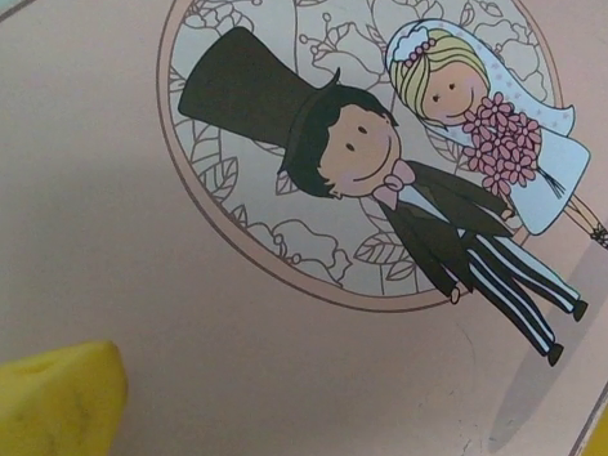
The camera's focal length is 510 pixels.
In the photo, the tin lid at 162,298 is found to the left of the gripper.
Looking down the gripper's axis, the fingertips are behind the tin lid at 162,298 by 2 centimeters.
